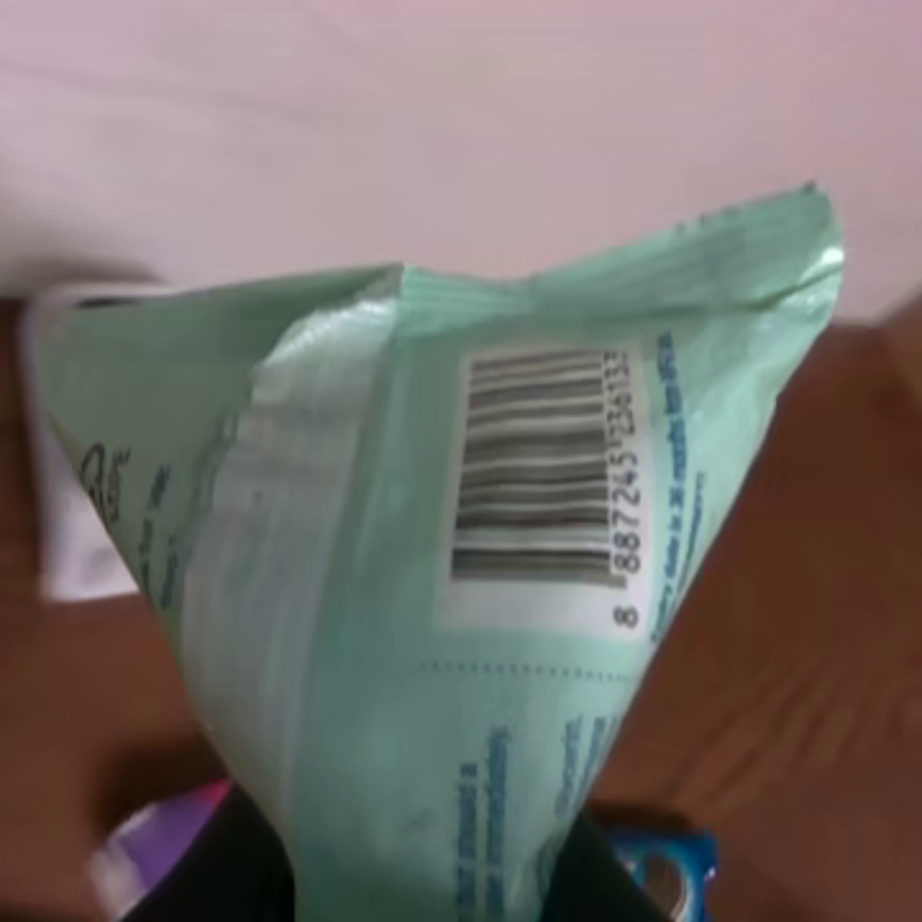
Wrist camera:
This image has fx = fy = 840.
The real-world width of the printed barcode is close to 0.6 inches.
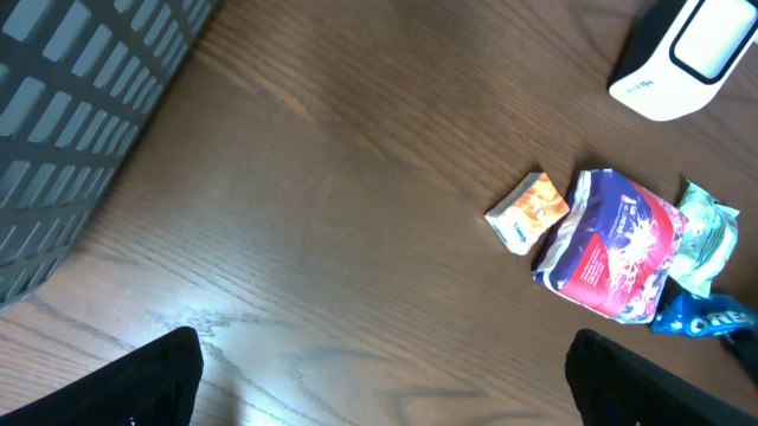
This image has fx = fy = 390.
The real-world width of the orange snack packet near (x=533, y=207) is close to 2.0 inches.
